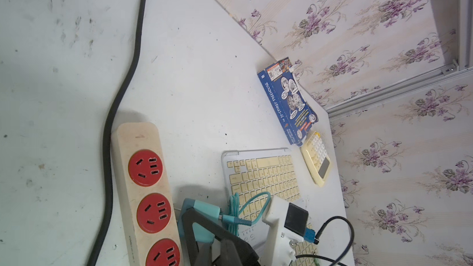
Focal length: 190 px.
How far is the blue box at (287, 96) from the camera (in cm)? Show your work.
Actual size ≈ 19.6 cm
Edge pixels: (272, 64), (306, 135)
Apparent size = √((306 − 272)² + (135 − 64)²) = 79 px
Distance = focal length × actual size ÷ apparent size = 190 × 19.6 ÷ 79 = 47.1 cm
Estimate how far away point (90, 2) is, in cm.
24.2
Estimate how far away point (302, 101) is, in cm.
55.1
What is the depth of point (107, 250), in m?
0.19
